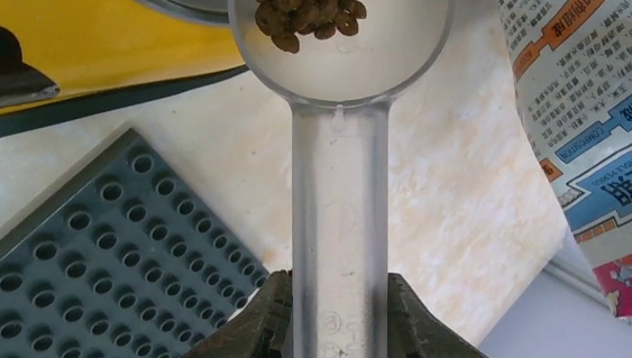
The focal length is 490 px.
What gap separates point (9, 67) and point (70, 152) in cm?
6.9

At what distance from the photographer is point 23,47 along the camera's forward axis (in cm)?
12.9

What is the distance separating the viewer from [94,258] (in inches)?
8.24

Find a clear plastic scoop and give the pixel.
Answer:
[338, 43]

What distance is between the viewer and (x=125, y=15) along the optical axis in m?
0.142

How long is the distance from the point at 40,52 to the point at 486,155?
1.280 ft

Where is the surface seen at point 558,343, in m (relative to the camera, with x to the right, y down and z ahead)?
(0.416, 0.283, 0.783)

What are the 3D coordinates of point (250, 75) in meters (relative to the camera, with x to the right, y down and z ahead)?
(-0.030, -0.048, 0.233)

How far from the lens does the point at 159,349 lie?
25.7cm

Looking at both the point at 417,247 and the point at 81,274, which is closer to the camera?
the point at 81,274

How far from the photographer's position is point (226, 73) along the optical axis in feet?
0.713

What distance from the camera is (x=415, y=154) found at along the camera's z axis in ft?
1.185

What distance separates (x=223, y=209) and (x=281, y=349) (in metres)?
0.178

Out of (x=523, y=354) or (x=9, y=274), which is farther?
(x=523, y=354)

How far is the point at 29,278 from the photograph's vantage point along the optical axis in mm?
195

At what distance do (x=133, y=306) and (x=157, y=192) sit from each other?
0.197 ft

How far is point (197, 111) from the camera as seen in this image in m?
0.222

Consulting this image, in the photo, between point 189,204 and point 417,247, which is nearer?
point 189,204
